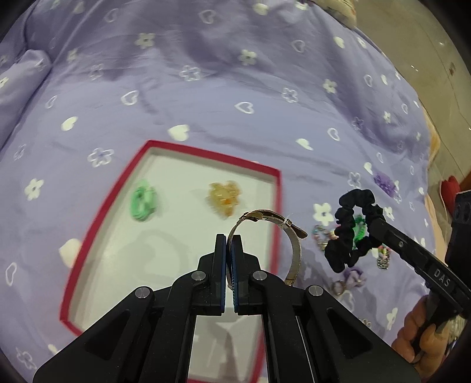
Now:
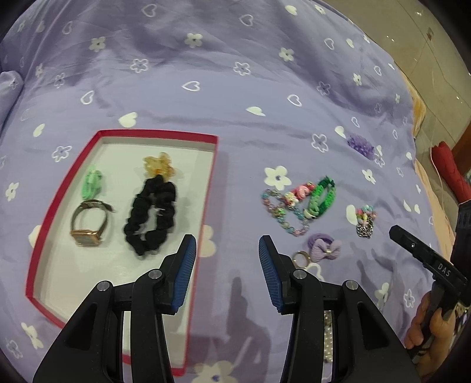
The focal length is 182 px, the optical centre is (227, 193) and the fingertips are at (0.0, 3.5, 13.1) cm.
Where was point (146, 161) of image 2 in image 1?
[213, 187]
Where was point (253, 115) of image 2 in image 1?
[302, 147]
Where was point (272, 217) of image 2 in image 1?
[320, 251]
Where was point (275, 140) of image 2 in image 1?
[321, 177]
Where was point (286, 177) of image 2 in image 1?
[330, 213]
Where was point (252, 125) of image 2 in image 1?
[302, 158]
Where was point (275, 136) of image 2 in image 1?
[321, 173]
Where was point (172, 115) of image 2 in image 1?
[227, 136]
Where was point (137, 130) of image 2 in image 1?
[194, 148]
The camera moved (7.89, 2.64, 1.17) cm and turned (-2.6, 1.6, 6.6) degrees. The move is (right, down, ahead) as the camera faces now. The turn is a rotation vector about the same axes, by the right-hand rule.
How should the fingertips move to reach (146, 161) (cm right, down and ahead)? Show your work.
Match in image 1: (213, 187)
Lens distortion: too large to triangulate
Depth ~ 21.6 cm
Right of the camera ~ -10.4 cm
Down from the camera ~ -4.2 cm
From the fingertips = (right, down, depth) - fingertips = (-10.4, -4.2, 21.6) - (0.0, 3.5, 13.1) = (-10.4, -7.7, 8.5) cm
Would closing now pinch that exact spot? no
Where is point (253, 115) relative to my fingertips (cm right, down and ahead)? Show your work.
Match in image 1: (302, 147)
Lens distortion: too large to triangulate
Depth ~ 31.9 cm
Right of the camera ~ 5.0 cm
Down from the camera ~ -14.9 cm
From the fingertips = (right, down, depth) - fingertips = (5.0, -14.9, 31.9) - (0.0, 3.5, 13.1) = (5.0, -18.4, 18.8) cm
Would closing now pinch that exact spot? no
